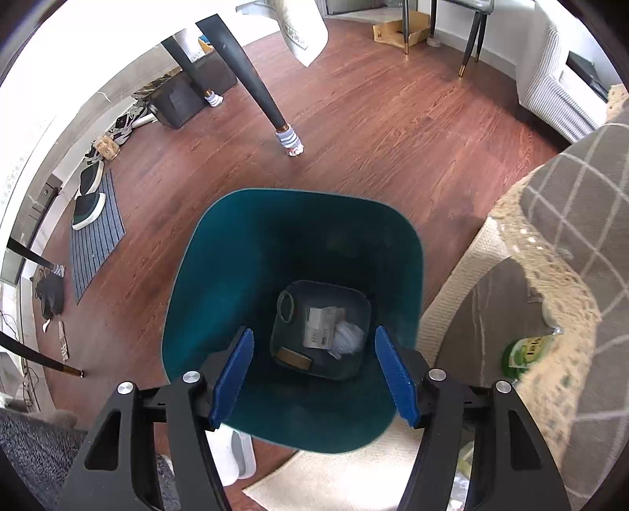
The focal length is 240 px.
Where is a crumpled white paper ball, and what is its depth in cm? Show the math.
Pixel: (348, 338)
Endpoints: (333, 337), (364, 344)
Size in pixels = √((364 - 333)² + (344 - 337)²) = 32 px
Real size ≈ 5.6 cm
Depth = focal length · real size / size in pixels = 240 · 5.6 / 32 = 42.0 cm
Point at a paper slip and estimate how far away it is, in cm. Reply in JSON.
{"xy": [320, 328], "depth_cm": 42.6}
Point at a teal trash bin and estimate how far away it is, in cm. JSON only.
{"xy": [220, 275], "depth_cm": 28.5}
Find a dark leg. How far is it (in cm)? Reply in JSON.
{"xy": [256, 83], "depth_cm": 38.4}
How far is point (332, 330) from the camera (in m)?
0.417
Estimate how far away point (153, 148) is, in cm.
76.6
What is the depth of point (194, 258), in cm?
23.1
